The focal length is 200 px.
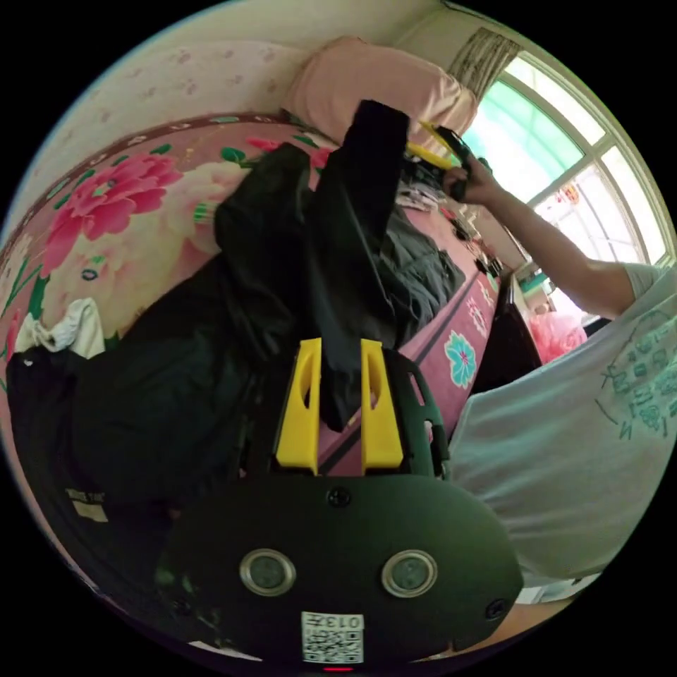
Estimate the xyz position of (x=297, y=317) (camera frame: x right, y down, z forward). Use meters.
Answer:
(-0.068, -0.041, 0.288)

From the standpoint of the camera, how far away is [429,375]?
0.440 m

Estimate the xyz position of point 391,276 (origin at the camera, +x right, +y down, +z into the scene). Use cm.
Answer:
(9.7, -14.0, 38.4)

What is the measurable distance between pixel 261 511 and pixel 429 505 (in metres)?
0.047

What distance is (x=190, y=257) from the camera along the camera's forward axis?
29.9cm

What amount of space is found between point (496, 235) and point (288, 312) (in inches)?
62.46

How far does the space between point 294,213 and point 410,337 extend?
380mm

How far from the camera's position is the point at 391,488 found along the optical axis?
1.89 inches

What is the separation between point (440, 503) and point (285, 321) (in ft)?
0.892

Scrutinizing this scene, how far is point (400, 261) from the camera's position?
515mm

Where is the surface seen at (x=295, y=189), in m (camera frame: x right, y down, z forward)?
(-0.126, -0.411, 0.420)

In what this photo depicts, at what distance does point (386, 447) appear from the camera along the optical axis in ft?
0.218

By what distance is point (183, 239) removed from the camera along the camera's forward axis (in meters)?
0.301

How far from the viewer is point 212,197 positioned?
365 millimetres

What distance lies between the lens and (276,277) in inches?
12.07

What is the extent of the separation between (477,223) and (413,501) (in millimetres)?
1634

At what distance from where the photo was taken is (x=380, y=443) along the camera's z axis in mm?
68

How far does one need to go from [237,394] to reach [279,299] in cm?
15.0
